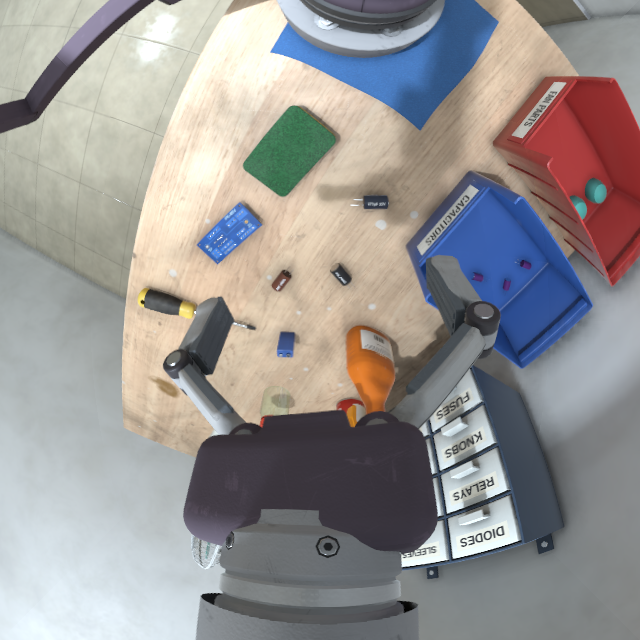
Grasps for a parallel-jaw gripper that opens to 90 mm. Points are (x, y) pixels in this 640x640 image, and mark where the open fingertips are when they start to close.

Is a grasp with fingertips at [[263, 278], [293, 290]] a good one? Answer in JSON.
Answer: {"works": true}

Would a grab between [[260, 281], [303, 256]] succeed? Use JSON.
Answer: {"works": false, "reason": "slips"}

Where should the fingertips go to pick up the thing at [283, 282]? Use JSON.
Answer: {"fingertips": [[271, 270], [293, 283]]}

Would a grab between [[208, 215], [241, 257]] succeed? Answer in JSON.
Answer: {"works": true}

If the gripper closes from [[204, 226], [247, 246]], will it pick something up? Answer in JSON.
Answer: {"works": true}

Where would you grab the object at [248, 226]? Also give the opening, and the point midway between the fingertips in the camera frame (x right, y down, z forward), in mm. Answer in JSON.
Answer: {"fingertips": [[213, 216], [245, 248]], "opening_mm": 65, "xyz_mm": [-125, -120, 376]}

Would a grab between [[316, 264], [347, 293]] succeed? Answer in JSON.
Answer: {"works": false, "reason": "slips"}

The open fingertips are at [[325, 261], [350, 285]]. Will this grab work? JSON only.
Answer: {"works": true}

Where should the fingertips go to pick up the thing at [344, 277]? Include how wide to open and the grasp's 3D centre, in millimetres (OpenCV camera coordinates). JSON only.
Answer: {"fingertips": [[331, 280], [351, 263]], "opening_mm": 40, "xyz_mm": [30, -69, 413]}

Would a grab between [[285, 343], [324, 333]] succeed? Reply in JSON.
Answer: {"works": false, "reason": "finger_hits_object"}

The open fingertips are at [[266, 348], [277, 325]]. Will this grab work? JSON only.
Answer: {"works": false, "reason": "slips"}

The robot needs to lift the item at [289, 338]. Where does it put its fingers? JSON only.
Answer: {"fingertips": [[269, 332], [304, 349]]}

